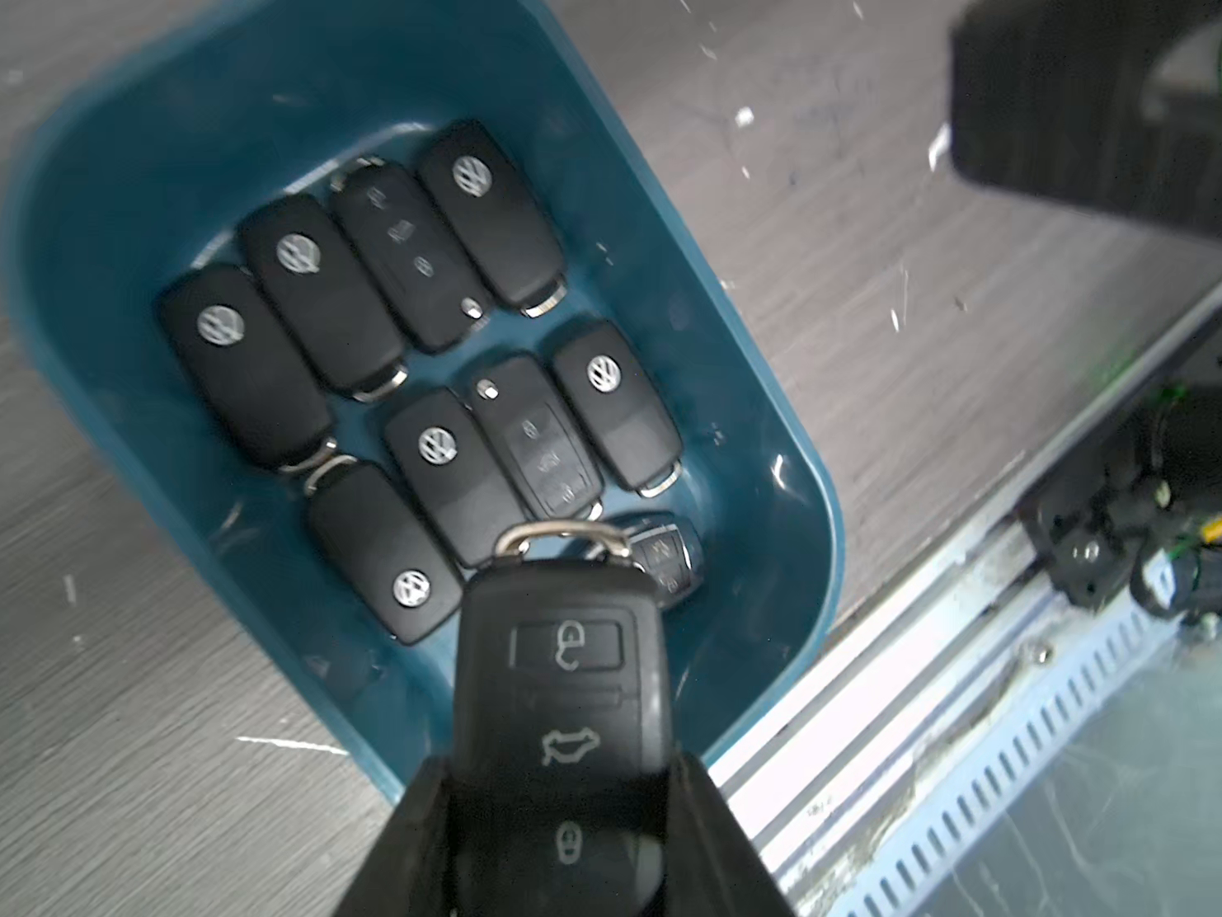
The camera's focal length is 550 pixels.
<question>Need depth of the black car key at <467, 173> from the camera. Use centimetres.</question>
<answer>20.5cm.</answer>
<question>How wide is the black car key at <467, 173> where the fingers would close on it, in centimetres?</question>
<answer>3.2cm.</answer>
